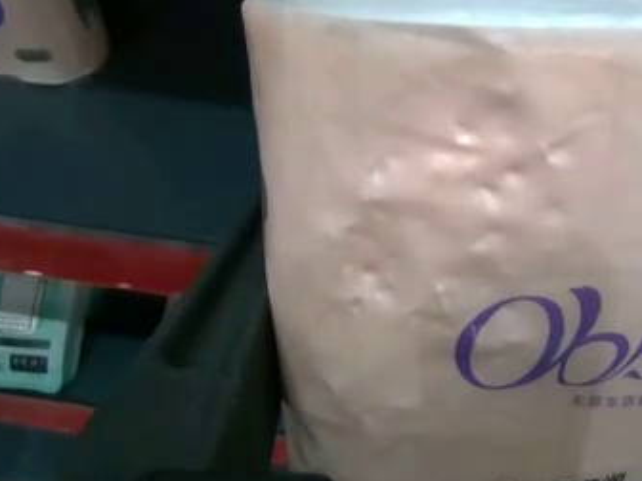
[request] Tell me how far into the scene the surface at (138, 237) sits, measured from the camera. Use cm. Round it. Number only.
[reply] 46
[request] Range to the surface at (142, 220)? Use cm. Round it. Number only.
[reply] 47
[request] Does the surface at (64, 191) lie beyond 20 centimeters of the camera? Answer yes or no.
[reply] yes
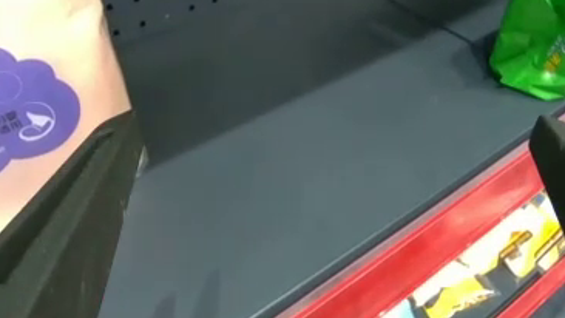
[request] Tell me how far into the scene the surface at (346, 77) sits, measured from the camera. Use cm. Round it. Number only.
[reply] 43
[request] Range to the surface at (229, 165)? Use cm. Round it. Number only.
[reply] 36
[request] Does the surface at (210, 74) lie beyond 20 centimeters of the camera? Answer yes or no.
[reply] yes
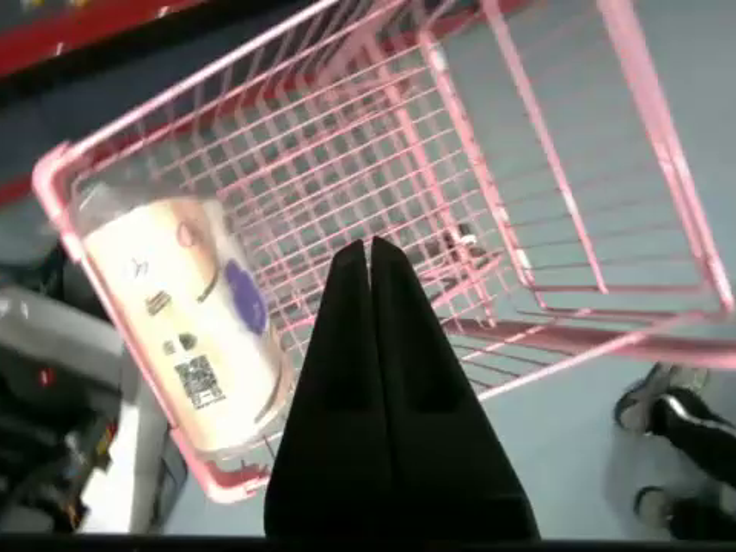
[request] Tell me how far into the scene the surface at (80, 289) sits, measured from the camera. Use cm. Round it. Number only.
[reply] 94
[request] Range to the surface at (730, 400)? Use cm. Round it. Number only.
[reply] 142
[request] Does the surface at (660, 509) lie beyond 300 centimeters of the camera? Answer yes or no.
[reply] no
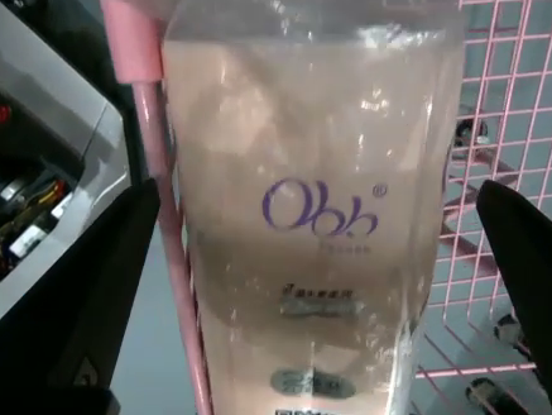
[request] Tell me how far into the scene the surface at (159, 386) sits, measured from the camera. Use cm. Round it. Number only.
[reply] 110
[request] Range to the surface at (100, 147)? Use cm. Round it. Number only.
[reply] 59
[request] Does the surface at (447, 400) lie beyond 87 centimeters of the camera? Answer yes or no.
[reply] yes
